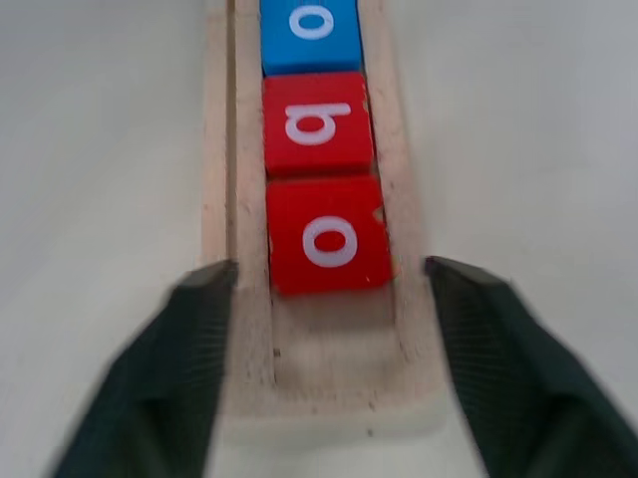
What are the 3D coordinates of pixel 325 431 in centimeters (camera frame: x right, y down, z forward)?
(0.3, 5.0, 10.2)

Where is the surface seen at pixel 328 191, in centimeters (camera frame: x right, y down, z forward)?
(0.4, -1.3, 11.1)

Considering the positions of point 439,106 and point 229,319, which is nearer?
point 229,319

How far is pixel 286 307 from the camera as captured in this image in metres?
0.108

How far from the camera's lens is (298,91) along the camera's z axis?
12.0cm

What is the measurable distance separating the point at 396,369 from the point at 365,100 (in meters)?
0.079

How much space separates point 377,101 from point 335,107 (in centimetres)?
1.6

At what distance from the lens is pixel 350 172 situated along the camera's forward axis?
0.117 m

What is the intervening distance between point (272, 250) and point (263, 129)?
0.040m

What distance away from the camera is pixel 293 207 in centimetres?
10.9

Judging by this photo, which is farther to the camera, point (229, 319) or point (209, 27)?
point (209, 27)

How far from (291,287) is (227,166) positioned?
4.6 cm

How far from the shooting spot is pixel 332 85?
0.120 meters

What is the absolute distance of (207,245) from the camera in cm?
11.7

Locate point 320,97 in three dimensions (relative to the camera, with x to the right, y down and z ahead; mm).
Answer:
(2, -43, 119)

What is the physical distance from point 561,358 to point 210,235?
92mm

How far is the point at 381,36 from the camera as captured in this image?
0.133 m

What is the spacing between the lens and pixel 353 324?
0.350ft

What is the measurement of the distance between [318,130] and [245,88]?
30 mm

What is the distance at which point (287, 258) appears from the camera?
0.105 m
